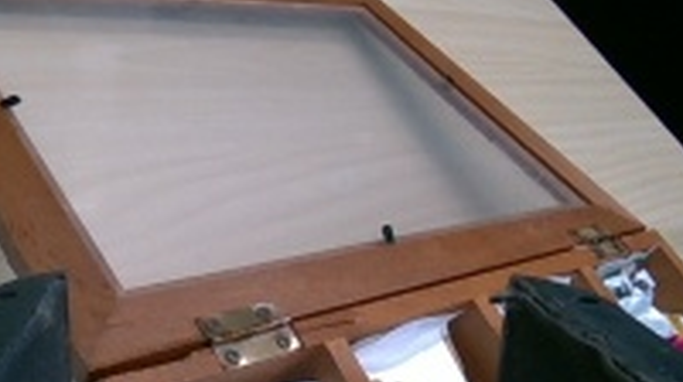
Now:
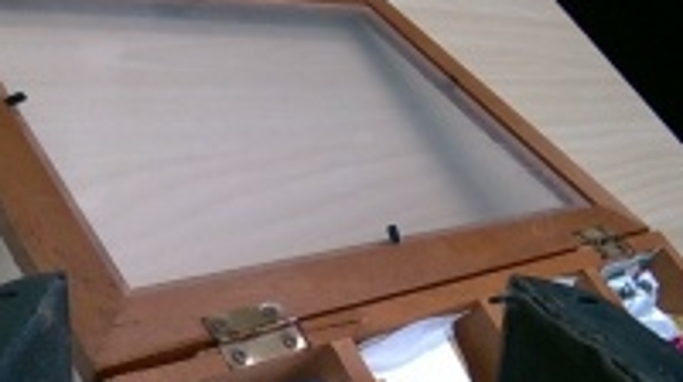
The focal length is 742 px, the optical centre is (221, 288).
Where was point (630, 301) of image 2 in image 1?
[626, 300]
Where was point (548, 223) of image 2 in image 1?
[543, 222]
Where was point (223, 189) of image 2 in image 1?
[219, 190]
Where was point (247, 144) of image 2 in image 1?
[243, 146]
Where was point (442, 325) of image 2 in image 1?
[436, 325]
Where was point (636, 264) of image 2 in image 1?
[632, 263]
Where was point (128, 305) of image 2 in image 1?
[121, 306]
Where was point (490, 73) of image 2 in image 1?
[486, 73]
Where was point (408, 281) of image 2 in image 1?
[402, 281]
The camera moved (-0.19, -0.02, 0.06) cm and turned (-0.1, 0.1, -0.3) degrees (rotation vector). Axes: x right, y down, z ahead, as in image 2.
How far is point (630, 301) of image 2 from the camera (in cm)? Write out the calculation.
In image 1: (626, 300)
Lens distortion: small
With the camera's turn undone = (626, 300) rotated by (0.1, -0.1, 0.3) degrees = (624, 301)
Disparity in x = 624 - 630 = -6 px, too small to triangulate
Depth: about 27.8 cm
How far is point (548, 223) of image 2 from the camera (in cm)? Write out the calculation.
In image 1: (543, 222)
Lens distortion: small
With the camera's turn undone = (543, 222) rotated by (0.1, -0.1, 0.3) degrees = (542, 222)
Disparity in x = 542 - 548 = -6 px, too small to triangulate
Depth: about 27.8 cm
